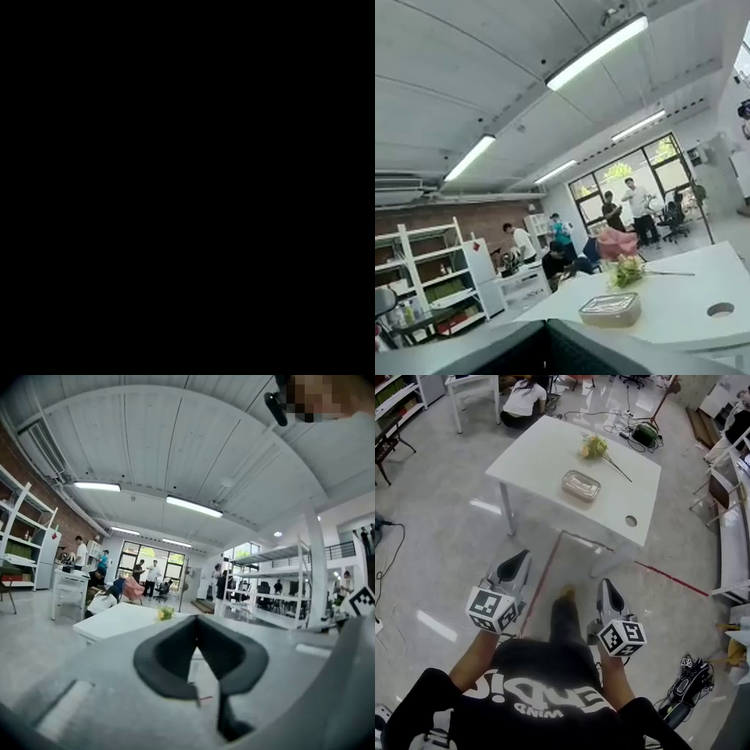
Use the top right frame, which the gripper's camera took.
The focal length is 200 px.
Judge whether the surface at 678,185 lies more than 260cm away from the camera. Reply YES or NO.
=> YES.
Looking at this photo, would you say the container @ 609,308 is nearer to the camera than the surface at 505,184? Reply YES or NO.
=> YES.
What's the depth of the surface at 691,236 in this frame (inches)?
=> 142.4in.
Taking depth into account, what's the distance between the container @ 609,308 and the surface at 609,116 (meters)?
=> 4.006m.
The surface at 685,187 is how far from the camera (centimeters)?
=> 458.3cm.
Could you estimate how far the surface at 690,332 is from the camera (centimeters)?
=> 30.2cm.
